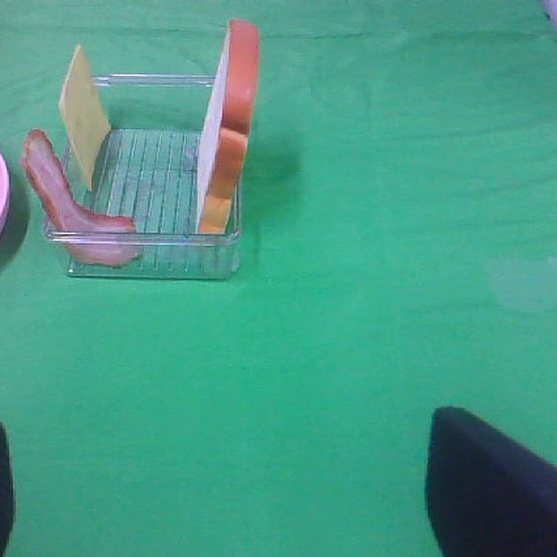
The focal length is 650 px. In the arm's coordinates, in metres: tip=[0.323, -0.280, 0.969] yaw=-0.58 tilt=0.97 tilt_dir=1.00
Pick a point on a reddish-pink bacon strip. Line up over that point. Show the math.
Reddish-pink bacon strip: pixel (45, 170)
Spot straight below the gripper: below the image
Offset right in the image ≈ -0.107 m
Offset up in the image ≈ 0.271 m
Image right, in the arm's axes = (cos(yaw), sin(yaw)) = (cos(-0.58), sin(-0.58)) = (0.836, -0.548)
Image up, in the arm's axes = (-sin(yaw), cos(yaw)) = (0.548, 0.836)
Move = offset right × image right + offset up × image up = -0.107 × (0.836, -0.548) + 0.271 × (0.548, 0.836) = (0.059, 0.285) m
Target = tip + move = (0.323, -0.280) + (0.059, 0.285) = (0.382, 0.005) m
Length of the move = √(0.059² + 0.285²) = 0.291 m
Lined up already (within 0.02 m)? 0.291 ≥ 0.02, so no
